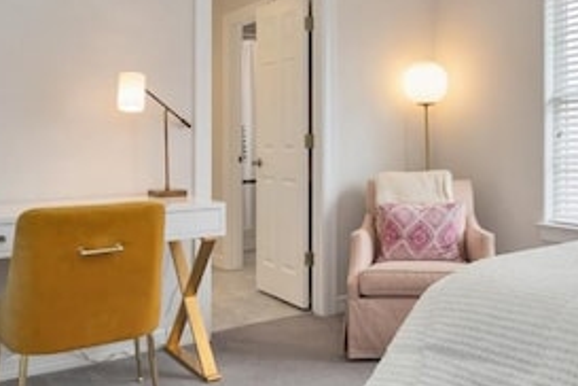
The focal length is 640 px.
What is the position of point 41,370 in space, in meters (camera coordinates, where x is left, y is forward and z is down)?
(1.16, 3.27, 0.84)

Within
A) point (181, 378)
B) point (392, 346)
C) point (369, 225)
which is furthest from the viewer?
point (369, 225)

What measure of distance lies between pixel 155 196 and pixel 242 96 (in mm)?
2622

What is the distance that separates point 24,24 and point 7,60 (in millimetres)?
189

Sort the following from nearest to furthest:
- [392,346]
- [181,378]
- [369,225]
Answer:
1. [392,346]
2. [181,378]
3. [369,225]

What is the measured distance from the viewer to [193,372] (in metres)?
3.19

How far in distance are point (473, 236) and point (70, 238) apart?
7.15 feet

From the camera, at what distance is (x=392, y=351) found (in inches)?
76.7

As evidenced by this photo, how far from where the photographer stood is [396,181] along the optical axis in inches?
151

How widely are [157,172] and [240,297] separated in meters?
1.45

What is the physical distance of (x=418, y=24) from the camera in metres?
4.30

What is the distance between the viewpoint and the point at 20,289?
2346mm

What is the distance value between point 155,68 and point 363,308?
1.66m

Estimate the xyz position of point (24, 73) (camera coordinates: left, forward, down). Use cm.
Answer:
(123, 317, -57)

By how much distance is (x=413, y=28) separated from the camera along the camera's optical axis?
429 centimetres

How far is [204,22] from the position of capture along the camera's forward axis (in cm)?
357

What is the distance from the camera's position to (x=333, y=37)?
4.00m

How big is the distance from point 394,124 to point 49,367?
248 centimetres

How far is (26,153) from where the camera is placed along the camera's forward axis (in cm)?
319

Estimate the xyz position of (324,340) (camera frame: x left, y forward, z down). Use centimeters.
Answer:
(-22, 363, 82)

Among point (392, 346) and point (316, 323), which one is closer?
point (392, 346)

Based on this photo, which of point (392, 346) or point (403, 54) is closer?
point (392, 346)

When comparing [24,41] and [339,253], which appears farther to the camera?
[339,253]
